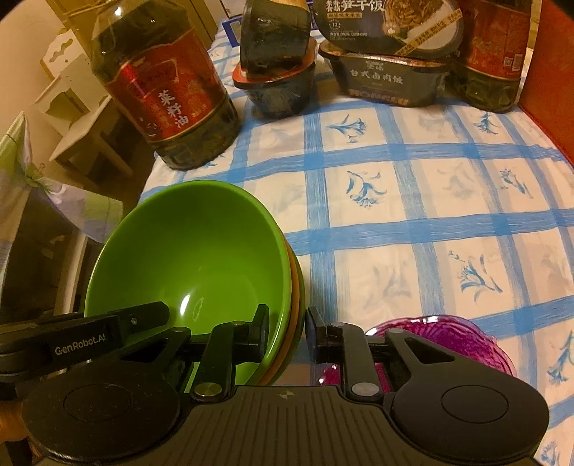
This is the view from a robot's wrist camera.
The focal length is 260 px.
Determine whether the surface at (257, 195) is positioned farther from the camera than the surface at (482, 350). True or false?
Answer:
True.
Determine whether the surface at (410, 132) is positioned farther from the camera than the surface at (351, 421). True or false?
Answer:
True.
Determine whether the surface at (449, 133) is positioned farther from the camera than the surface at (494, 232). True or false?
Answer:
True.
